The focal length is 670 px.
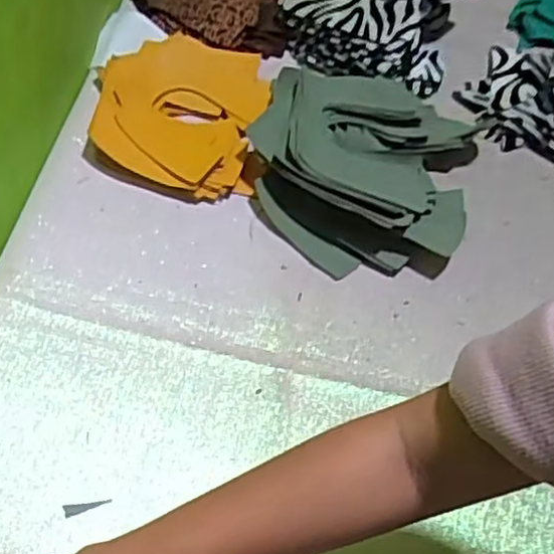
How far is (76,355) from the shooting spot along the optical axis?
54.9cm

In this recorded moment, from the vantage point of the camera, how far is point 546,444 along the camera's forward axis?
0.306 m

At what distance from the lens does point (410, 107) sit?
72.8 cm

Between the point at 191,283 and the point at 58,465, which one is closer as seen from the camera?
the point at 58,465

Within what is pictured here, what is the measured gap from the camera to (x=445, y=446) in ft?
1.151

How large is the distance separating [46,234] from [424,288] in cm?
34.0

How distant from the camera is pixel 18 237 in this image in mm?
597

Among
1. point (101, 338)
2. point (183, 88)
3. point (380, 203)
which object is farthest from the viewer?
point (183, 88)

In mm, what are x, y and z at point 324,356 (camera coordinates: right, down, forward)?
(37, 70, 584)

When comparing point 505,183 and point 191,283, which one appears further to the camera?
point 505,183

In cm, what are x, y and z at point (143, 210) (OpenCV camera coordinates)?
(-12.8, -5.9, 64.7)

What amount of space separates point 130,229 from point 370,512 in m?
0.371

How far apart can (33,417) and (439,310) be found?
0.362 meters

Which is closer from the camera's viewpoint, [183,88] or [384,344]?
[384,344]

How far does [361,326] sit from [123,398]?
215 mm

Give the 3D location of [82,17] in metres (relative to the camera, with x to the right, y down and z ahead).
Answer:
(-0.193, -0.243, 0.701)

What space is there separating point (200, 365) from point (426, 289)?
218 mm

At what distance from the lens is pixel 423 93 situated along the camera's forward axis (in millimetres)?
771

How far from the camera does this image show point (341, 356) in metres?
0.588

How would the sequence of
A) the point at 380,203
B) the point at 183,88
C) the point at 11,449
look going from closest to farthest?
the point at 11,449, the point at 380,203, the point at 183,88

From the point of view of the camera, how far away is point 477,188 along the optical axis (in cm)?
72.1

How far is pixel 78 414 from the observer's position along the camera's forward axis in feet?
1.705

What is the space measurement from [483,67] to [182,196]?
0.350 m
